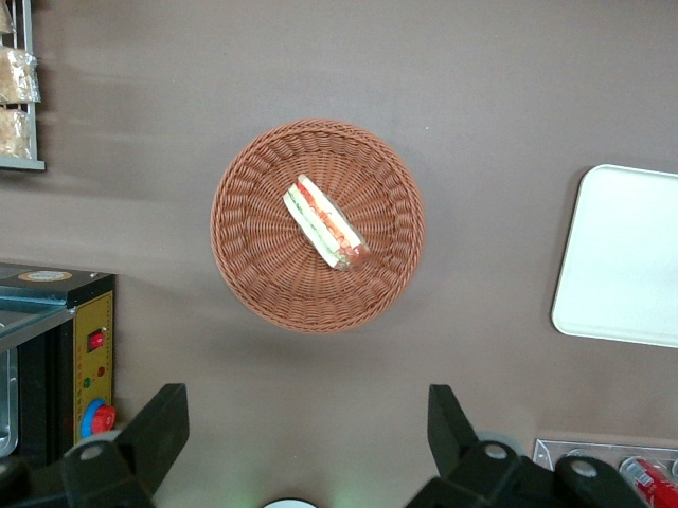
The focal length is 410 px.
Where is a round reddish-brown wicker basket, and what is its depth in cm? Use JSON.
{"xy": [255, 275], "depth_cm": 60.2}
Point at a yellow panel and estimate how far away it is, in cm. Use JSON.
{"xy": [93, 365], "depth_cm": 57.2}
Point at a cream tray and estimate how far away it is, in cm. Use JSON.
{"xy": [625, 259], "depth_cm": 63.0}
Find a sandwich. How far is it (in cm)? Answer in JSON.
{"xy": [325, 222], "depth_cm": 51.4}
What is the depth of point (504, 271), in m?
0.63
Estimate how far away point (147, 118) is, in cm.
58.4
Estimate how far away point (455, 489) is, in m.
0.09
